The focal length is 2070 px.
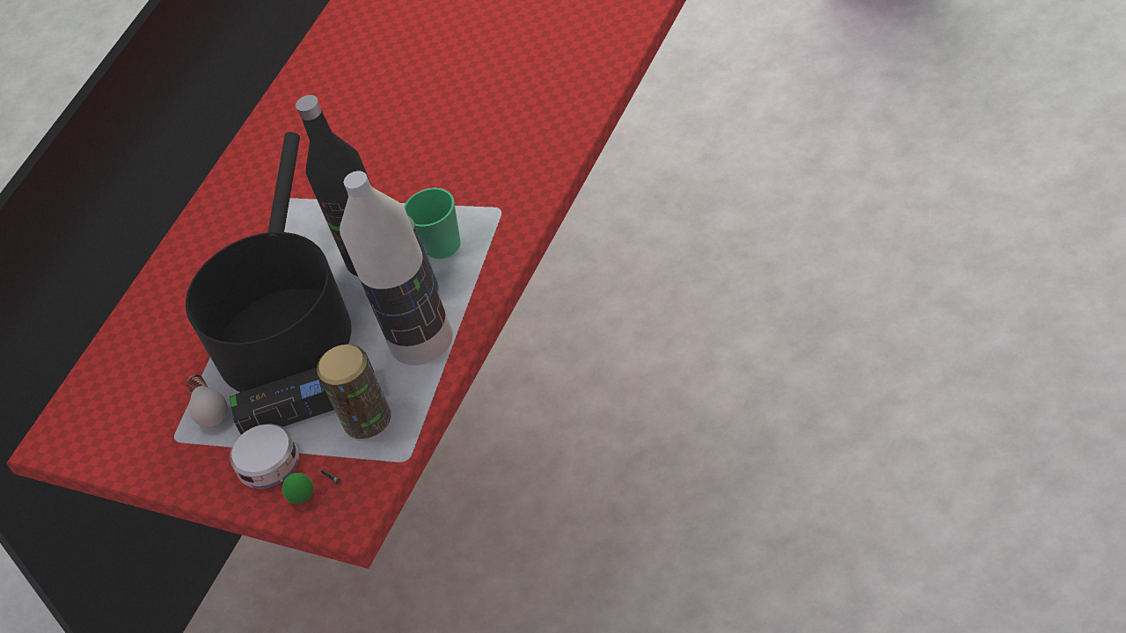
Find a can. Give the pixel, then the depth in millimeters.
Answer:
(264, 455), 2674 millimeters

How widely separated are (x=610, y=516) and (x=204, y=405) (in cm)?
91.2

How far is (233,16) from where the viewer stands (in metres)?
3.28

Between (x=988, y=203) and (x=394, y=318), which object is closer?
(x=394, y=318)

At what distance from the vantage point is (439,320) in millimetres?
2739

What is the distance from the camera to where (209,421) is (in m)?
2.75

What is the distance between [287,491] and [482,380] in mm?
1085

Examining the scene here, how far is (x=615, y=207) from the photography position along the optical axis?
3.90m

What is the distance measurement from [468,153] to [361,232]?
1.521 ft

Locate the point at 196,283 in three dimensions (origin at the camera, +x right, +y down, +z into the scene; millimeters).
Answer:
(-496, -45, 2807)

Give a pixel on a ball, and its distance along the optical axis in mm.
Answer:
(297, 488), 2628 mm

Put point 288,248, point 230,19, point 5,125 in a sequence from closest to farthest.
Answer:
1. point 288,248
2. point 230,19
3. point 5,125

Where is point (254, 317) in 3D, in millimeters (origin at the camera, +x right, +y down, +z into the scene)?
(-429, 2, 2887)

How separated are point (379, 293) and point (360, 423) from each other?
0.17 metres

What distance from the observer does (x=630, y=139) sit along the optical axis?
13.172 ft

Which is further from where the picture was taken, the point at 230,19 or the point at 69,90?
the point at 69,90

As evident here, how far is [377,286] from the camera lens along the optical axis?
265.3 centimetres

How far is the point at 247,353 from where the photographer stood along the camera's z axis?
2717 millimetres

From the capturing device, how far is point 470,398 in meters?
3.67
